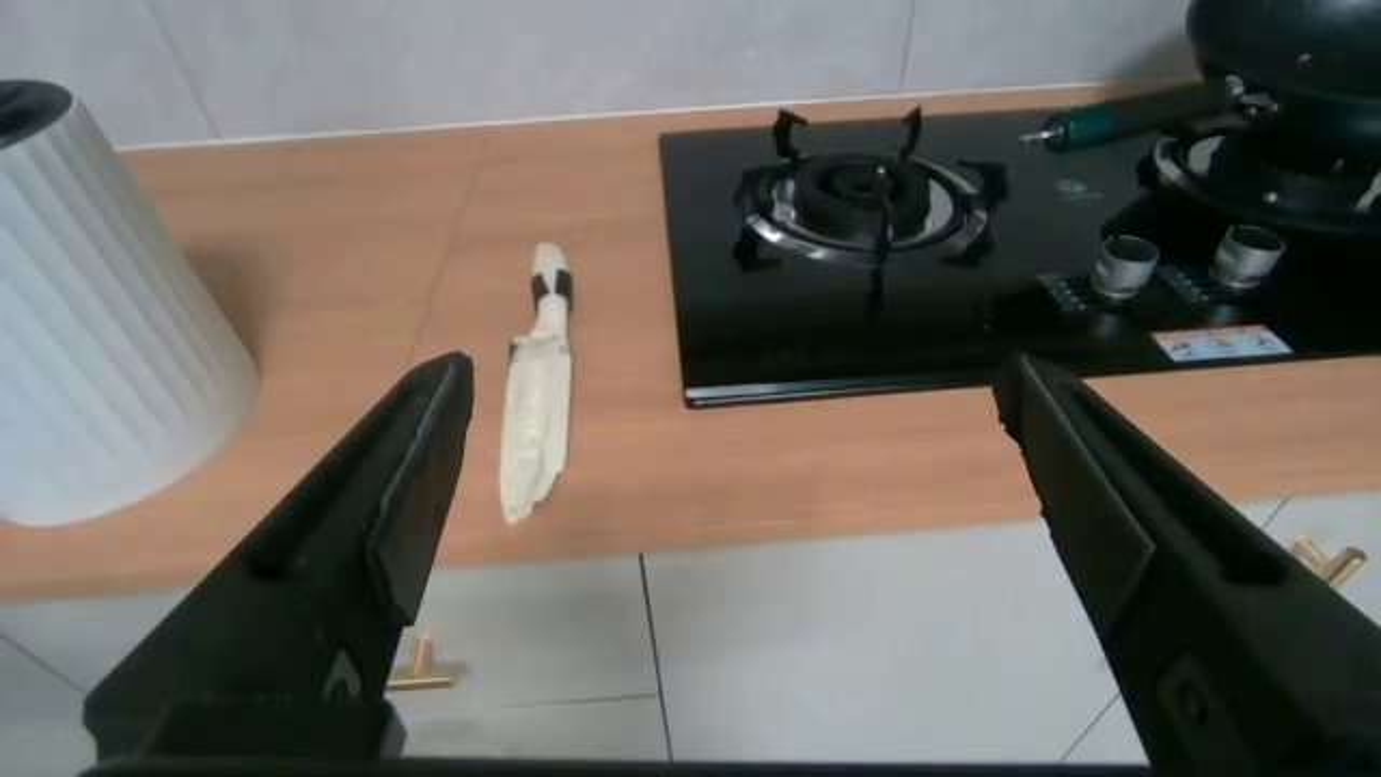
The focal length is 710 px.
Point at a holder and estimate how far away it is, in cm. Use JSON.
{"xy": [98, 324], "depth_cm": 36.2}
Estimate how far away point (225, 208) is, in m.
0.597
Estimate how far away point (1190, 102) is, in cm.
54.6
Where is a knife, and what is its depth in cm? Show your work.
Position in the image: (540, 389)
Opposite edges: (508, 381), (571, 385)
Span in the image = √((571 - 508)² + (385 - 381)²) = 63 px
Physical span ≈ 3.6 cm
Distance from the camera = focal length × physical span / span in the image = 710 × 3.6 / 63 = 40.6 cm
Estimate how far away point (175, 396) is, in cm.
40.1
